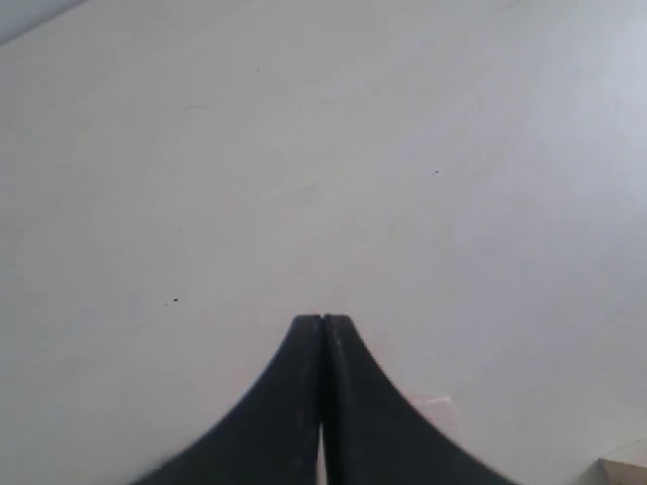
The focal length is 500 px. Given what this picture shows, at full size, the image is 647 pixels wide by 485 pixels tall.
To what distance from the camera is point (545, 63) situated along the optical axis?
281 millimetres

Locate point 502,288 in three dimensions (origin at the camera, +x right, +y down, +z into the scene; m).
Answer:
(0.085, 0.032, 0.235)

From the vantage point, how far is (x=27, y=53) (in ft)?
0.825

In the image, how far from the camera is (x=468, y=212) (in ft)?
0.809

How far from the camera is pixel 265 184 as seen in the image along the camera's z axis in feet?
0.792

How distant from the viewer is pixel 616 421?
22.0cm

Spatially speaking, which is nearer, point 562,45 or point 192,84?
point 192,84

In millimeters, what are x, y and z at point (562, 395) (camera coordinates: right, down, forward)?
(106, 77, 221)

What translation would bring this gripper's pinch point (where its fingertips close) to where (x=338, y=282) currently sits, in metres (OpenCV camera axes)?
(0.006, -0.003, 0.109)

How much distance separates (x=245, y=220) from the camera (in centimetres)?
23.4

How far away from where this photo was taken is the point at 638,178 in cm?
26.2

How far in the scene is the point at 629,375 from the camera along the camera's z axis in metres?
0.227

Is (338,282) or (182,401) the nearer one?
(182,401)

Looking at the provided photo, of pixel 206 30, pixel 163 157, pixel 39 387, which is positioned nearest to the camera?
pixel 39 387

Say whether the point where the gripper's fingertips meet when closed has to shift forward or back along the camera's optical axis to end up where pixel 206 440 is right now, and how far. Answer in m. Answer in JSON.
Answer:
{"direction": "back", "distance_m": 0.052}

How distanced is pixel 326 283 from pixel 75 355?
0.358 feet

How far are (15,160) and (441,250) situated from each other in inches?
8.01

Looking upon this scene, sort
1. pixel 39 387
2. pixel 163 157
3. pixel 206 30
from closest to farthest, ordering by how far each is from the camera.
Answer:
pixel 39 387
pixel 163 157
pixel 206 30

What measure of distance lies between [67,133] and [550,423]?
256 millimetres

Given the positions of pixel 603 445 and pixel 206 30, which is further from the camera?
pixel 206 30

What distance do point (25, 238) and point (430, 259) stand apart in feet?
0.600

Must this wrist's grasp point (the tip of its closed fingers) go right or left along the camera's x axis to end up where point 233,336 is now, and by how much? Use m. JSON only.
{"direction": "left", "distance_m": 0.040}

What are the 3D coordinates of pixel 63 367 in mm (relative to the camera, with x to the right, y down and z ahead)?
(-106, 60, 206)

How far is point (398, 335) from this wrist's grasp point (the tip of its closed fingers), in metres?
0.111

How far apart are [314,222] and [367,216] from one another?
0.026 meters

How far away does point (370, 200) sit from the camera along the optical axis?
0.800 feet

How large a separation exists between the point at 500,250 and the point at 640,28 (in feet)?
0.564
